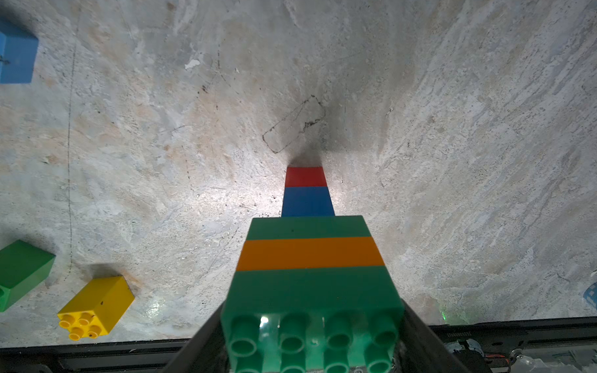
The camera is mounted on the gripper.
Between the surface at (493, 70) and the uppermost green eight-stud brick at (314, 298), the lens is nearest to the uppermost green eight-stud brick at (314, 298).
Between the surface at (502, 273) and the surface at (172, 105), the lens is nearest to the surface at (172, 105).
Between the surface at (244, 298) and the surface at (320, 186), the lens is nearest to the surface at (244, 298).
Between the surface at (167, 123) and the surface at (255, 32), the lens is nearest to the surface at (255, 32).
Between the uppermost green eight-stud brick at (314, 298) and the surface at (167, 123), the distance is 17 cm.
